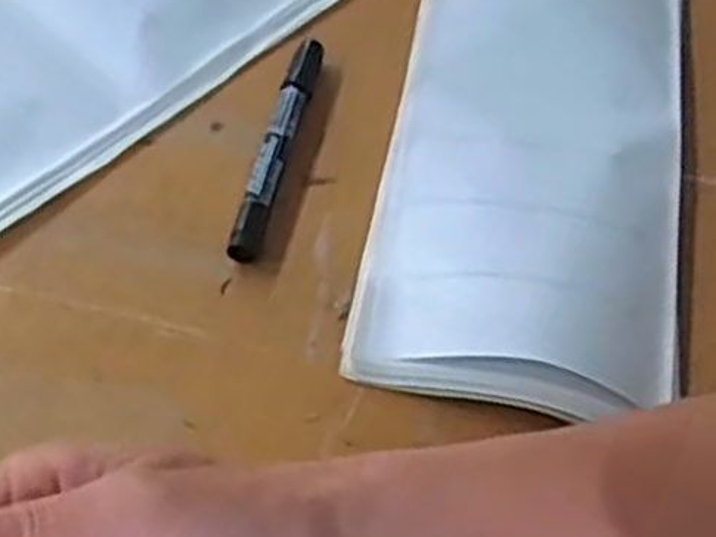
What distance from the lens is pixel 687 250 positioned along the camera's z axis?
1.596 feet

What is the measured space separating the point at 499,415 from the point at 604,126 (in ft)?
0.534

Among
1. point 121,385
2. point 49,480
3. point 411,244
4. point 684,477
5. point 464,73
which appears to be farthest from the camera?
point 464,73

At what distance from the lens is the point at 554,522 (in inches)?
13.09

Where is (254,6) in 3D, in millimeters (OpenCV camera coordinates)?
(-55, -140, 555)

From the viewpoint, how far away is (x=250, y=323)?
440mm

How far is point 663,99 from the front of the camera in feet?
1.743

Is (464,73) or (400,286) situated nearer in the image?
(400,286)

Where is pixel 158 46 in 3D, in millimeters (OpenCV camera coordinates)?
(-102, -114, 527)

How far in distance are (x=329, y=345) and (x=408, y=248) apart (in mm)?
60

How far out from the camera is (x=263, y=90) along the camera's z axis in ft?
1.745

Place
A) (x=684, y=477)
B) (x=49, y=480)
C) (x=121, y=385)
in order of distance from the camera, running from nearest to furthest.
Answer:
(x=49, y=480)
(x=684, y=477)
(x=121, y=385)

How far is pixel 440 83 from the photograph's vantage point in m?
0.531

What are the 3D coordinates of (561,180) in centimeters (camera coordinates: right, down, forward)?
(9.1, -4.0, 47.8)

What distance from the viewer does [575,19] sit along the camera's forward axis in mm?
544

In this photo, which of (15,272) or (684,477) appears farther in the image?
(15,272)

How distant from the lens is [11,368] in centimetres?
41.7

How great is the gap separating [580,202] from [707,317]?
2.88 inches

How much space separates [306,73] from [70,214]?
136 millimetres

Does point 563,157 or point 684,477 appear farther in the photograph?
point 563,157

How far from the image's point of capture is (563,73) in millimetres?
522

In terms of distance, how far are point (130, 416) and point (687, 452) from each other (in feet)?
0.678

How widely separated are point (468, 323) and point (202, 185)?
5.61 inches
